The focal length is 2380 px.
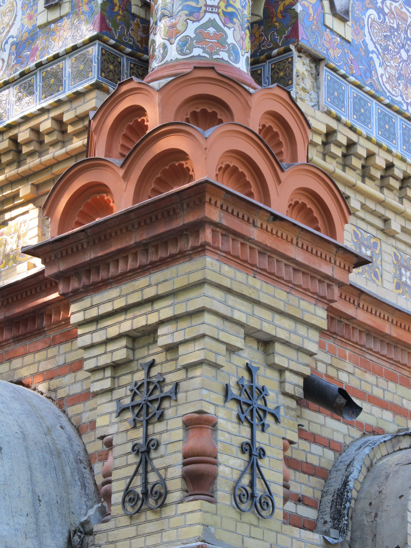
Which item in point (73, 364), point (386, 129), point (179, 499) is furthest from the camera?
point (386, 129)

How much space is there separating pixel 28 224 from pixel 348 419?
408cm

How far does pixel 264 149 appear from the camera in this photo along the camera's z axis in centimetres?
1665

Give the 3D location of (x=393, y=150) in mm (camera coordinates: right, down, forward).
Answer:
(1625, -1066, 20560)

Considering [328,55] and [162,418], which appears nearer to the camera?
[162,418]

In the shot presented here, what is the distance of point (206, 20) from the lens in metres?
17.5

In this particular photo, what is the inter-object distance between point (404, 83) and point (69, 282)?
5.66 m

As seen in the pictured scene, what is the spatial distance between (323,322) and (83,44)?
12.0ft

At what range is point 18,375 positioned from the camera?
18.0m

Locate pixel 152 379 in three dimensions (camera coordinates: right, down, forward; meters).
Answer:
(-0.35, 0.69, 15.59)

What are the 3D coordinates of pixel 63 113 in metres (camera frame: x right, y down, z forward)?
(-1.14, -1.29, 19.13)

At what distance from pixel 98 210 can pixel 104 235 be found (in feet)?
3.15

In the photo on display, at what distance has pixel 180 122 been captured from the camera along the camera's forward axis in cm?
1609

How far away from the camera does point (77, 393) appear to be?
55.7ft

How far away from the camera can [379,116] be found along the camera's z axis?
813 inches

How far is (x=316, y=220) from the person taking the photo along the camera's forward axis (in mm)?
17676

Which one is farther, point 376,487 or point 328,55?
point 328,55

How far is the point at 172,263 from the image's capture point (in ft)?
52.0

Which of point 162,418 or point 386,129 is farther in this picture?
point 386,129

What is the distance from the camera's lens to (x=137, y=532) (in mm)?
14911

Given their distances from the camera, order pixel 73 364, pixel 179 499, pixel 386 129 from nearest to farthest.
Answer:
pixel 179 499 < pixel 73 364 < pixel 386 129

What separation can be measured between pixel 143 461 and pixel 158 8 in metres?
4.32

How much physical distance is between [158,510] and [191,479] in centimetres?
35
